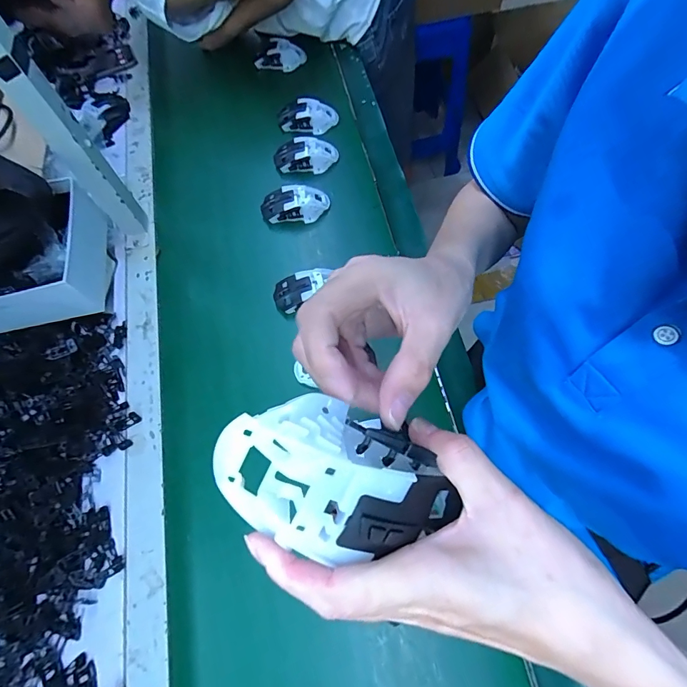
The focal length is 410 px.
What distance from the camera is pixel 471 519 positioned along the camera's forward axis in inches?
6.67

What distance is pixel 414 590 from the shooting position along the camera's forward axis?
0.516 ft

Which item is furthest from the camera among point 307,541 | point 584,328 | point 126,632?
point 126,632

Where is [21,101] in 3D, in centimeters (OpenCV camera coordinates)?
(-38.2, -28.7, 48.8)

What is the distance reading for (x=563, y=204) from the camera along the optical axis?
0.241 m

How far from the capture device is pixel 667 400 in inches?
8.02

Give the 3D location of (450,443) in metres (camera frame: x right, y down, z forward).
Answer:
(0.047, 0.044, 0.178)

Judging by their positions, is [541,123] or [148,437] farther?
[148,437]

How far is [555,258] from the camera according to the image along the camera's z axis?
0.246 m

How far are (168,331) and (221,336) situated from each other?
0.283 ft

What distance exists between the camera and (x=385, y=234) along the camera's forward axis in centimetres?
68.8

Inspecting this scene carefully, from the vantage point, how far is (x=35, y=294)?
546 mm

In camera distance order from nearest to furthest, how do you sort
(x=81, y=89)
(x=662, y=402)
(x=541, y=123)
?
(x=662, y=402)
(x=541, y=123)
(x=81, y=89)

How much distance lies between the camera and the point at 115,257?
69.8 cm

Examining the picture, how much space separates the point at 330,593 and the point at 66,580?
1.675 feet

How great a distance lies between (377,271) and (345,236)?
52.4 cm

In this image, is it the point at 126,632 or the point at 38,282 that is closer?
the point at 126,632

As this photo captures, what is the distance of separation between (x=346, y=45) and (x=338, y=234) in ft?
1.522

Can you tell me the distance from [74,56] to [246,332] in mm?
745

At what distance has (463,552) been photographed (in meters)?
0.162

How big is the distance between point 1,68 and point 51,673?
2.248 ft

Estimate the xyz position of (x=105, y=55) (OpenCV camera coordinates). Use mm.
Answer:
(-543, -657, 937)

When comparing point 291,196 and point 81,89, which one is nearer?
point 291,196
